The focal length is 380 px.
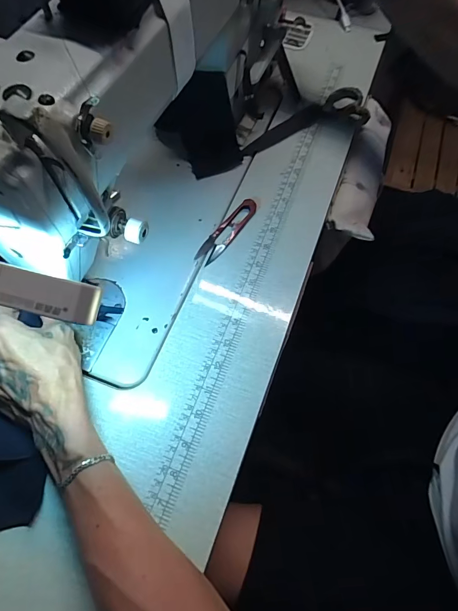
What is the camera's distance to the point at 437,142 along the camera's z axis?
1.01 metres

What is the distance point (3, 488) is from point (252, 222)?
363 millimetres

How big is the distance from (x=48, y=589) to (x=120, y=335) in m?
0.21

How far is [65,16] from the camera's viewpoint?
0.840 ft

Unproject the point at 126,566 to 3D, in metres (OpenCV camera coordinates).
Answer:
(-0.066, 0.168, 0.243)

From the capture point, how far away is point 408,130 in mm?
994

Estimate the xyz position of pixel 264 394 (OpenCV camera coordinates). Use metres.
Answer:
(0.035, 0.086, 0.367)

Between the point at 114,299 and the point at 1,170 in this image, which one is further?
the point at 114,299

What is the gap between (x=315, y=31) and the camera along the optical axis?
0.63 m

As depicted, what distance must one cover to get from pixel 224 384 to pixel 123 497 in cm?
13.4

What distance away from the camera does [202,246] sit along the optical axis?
44.0 centimetres

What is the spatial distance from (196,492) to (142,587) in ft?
0.31

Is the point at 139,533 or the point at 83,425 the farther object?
the point at 83,425

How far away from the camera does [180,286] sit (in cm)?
41.4

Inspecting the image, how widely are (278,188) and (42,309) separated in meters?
0.35

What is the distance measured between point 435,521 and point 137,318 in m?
0.42

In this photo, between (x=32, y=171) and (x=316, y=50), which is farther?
(x=316, y=50)

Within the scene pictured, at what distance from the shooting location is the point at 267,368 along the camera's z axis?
14.85 inches

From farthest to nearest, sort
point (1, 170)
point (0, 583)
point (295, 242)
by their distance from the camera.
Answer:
point (295, 242)
point (0, 583)
point (1, 170)

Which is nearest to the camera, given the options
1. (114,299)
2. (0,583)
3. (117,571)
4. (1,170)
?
(1,170)

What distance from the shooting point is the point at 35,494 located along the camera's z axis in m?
0.32

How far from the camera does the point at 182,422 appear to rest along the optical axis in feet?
1.16

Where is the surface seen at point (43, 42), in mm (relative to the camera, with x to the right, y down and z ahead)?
(-118, -168, 241)
